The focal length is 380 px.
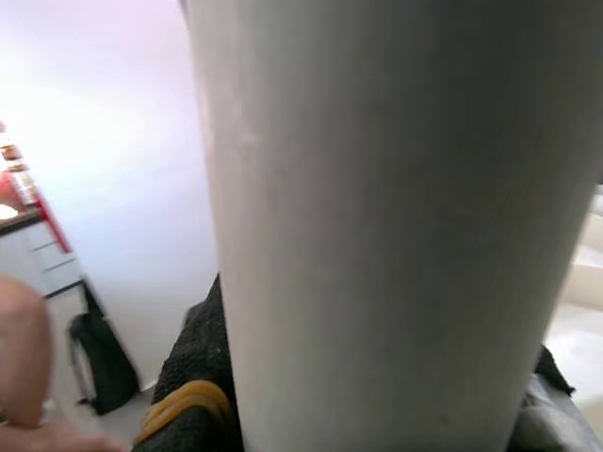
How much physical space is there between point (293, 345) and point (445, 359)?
0.073 ft

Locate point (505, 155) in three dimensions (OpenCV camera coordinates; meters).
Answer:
(0.024, -0.008, 0.045)

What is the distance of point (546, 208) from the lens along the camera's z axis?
0.159 feet

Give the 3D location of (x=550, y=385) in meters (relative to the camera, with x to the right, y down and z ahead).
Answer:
(0.043, 0.028, 0.067)

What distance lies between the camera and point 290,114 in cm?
4.6

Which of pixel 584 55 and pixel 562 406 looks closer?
pixel 584 55

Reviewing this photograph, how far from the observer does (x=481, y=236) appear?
4.8cm

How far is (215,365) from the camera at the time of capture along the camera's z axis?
0.206 ft

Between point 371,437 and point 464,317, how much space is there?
2.6cm

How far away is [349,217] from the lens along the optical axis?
0.158 feet

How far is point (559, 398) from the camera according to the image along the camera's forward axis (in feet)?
0.213

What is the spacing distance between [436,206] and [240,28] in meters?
0.032

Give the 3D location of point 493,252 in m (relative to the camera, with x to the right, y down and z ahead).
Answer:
(0.025, 0.004, 0.049)

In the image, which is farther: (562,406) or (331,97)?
(562,406)

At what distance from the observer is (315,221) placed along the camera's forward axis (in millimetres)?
49

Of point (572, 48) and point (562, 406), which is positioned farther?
point (562, 406)

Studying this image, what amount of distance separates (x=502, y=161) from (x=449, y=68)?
0.013m

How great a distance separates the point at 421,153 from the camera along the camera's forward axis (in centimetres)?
4.5

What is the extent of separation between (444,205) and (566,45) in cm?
2.2

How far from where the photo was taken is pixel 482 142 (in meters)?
0.044
